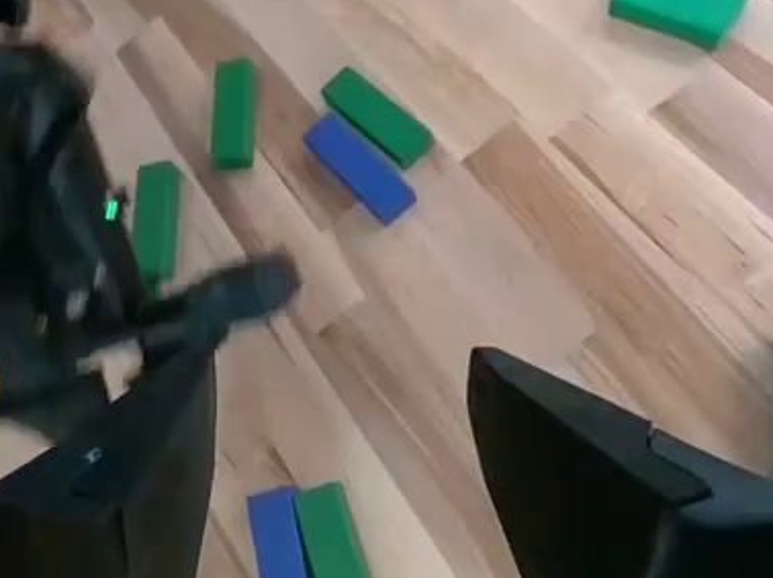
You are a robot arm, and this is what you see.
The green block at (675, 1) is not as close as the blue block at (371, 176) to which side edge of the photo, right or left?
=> left
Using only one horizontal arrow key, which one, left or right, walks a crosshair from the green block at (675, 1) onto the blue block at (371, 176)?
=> left
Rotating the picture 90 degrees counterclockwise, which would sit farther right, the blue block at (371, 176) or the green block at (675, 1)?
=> the blue block
